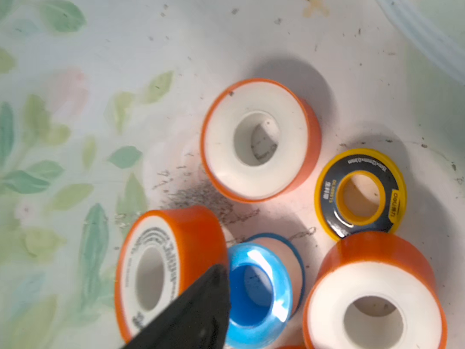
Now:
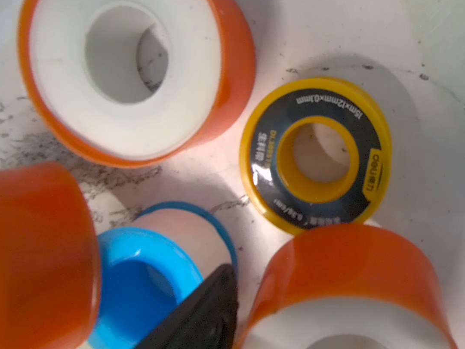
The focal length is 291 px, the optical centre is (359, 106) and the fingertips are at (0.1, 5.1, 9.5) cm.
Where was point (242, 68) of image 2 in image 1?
[315, 144]
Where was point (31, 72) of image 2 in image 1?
[204, 150]
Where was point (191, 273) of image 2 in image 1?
[282, 274]
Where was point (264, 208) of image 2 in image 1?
[327, 228]
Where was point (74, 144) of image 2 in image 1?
[222, 190]
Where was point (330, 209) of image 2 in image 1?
[367, 228]
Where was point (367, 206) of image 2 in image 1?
[392, 227]
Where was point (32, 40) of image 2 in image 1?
[207, 132]
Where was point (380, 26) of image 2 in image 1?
[395, 116]
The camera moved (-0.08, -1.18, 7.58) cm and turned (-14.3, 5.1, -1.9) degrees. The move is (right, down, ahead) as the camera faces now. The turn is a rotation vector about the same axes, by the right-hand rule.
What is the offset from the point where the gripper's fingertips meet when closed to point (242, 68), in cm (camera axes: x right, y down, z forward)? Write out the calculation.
Match in image 1: (315, 144)
Lens distortion: small
Corrected for the turn = (315, 144) rotated by (14.3, -5.1, 1.9) degrees = (288, 69)
Parallax in x = 288 − 242 = 46 px
Pixels from centre = 288 − 359 = -71 px
Depth = (focal length × move right − pixels from centre × move ahead) ÷ parallax = (291 × (-0.08) − (-71) × 7.58) ÷ 46 = (-23.28 − (-538.18)) ÷ 46 = 514.9 ÷ 46 = 11.2 cm
Right of the camera = (x − centre x) × depth ÷ focal length = (242 − 359) × 11.2 ÷ 291 = -4.5 cm
Down from the camera = (y − centre y) × depth ÷ focal length = (68 − 106) × 11.2 ÷ 291 = -1.5 cm
Offset = (right, down, depth) − fingertips = (-4.5, -1.5, 11.2) − (0.1, 5.1, 9.5) = (-4.6, -6.6, 1.7) cm
Between the fingers? no
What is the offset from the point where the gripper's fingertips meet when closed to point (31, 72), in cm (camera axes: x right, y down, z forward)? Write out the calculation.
Match in image 1: (204, 150)
Lens distortion: small
Corrected for the turn = (204, 150) rotated by (14.3, -5.1, 1.9) degrees = (169, 71)
Parallax in x = 169 − 31 = 138 px
Pixels from centre = 169 − 359 = -190 px
Depth = (focal length × move right − pixels from centre × move ahead) ÷ parallax = (291 × (-0.08) − (-190) × 7.58) ÷ 138 = (-23.28 − (-1440.2)) ÷ 138 = 1416.92 ÷ 138 = 10.3 cm
Right of the camera = (x − centre x) × depth ÷ focal length = (31 − 359) × 10.3 ÷ 291 = -11.6 cm
Down from the camera = (y − centre y) × depth ÷ focal length = (72 − 106) × 10.3 ÷ 291 = -1.2 cm
Offset = (right, down, depth) − fingertips = (-11.6, -1.2, 10.3) − (0.1, 5.1, 9.5) = (-11.7, -6.3, 0.8) cm
Between the fingers? no
